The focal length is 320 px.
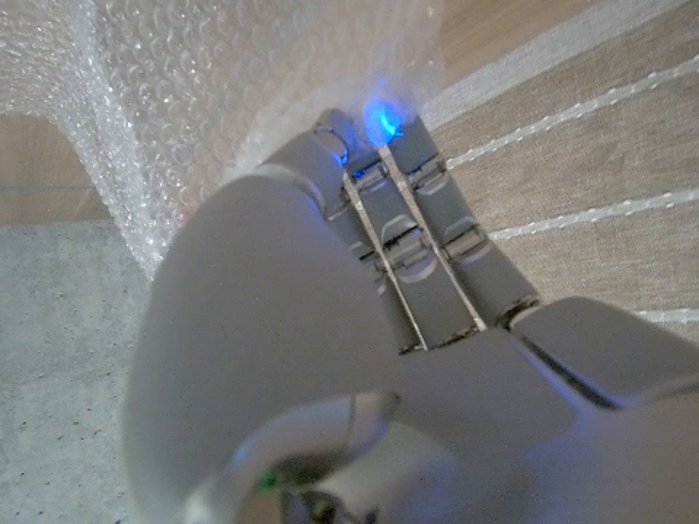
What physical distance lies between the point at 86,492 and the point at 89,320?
304mm

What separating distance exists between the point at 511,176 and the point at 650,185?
13.4cm

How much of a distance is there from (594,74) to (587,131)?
53 millimetres

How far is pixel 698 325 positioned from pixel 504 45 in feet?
1.111

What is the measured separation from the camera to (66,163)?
40.2 centimetres

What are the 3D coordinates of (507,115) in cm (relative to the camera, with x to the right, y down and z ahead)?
(20.0, -17.0, 42.1)

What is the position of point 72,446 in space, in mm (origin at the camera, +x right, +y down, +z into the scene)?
(-533, 326, 602)

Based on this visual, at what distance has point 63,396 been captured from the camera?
607 mm

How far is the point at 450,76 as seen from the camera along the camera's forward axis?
1.409 ft

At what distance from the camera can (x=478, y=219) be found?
0.462 m

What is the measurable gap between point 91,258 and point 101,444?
0.352 m

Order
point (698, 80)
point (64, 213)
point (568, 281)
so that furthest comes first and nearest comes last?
point (64, 213) → point (568, 281) → point (698, 80)

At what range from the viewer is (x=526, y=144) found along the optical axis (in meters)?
0.411

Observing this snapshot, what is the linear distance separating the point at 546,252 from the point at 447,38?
257 mm

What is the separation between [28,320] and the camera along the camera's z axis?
59.4 cm

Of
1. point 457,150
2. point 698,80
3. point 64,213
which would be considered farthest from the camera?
point 64,213

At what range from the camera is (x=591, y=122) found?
367mm

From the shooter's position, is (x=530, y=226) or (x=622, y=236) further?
(x=530, y=226)

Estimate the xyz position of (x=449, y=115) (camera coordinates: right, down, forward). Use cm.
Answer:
(14.1, -19.1, 46.9)

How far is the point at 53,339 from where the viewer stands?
2.010 ft

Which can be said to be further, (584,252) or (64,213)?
(64,213)

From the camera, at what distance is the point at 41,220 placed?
1.916ft

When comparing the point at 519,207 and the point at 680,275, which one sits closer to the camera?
the point at 680,275
